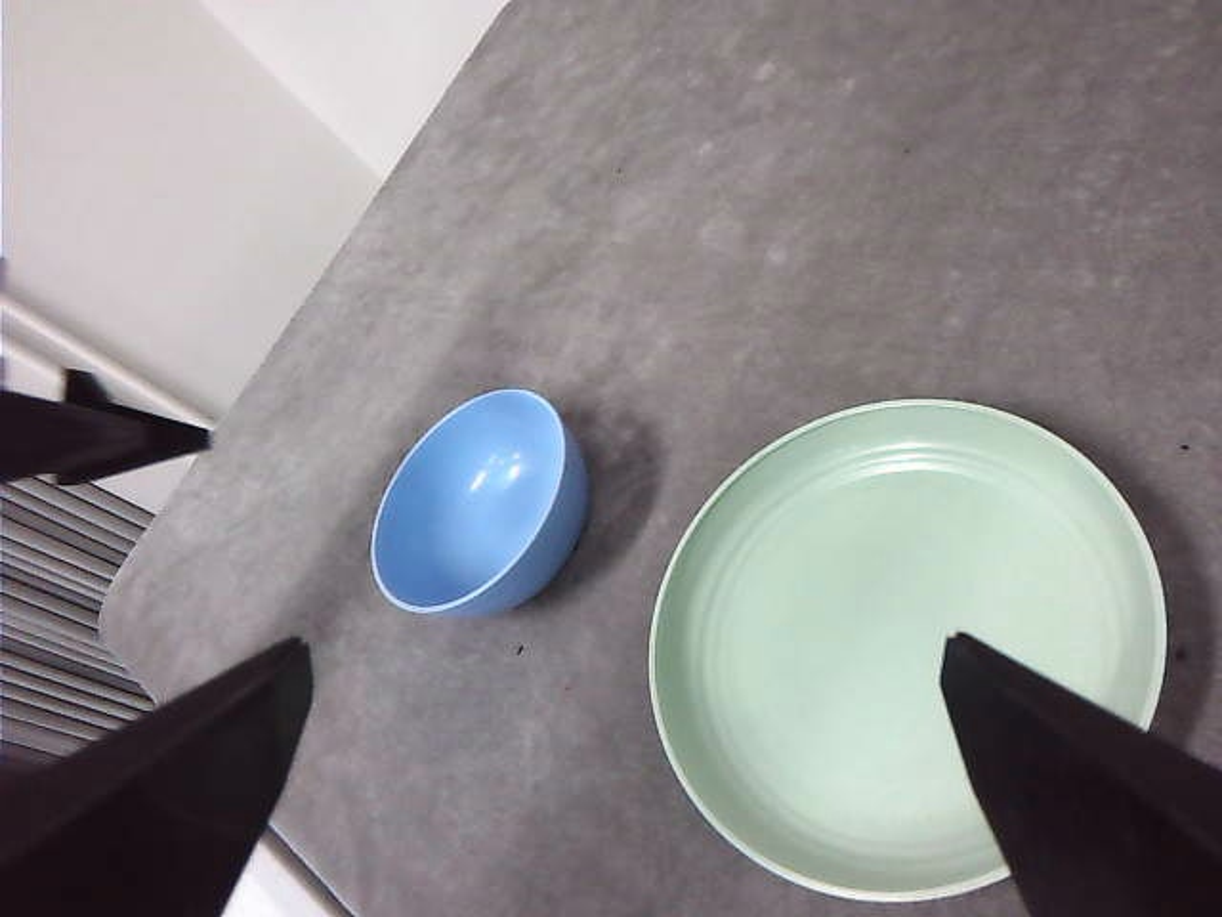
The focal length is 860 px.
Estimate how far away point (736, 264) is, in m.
0.522
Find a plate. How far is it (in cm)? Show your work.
Location: (909, 639)
Opposite edges: (720, 832), (1079, 453)
Apparent span = √((1079 − 720)² + (832 − 453)²) = 522 px
Actual span ≈ 19.7 cm
Depth = focal length × actual span ÷ apparent span = 860 × 19.7 ÷ 522 = 32.5 cm
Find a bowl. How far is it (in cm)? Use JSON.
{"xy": [480, 499], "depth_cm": 52.7}
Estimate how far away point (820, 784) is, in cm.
33.8
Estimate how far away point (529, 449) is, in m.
0.516
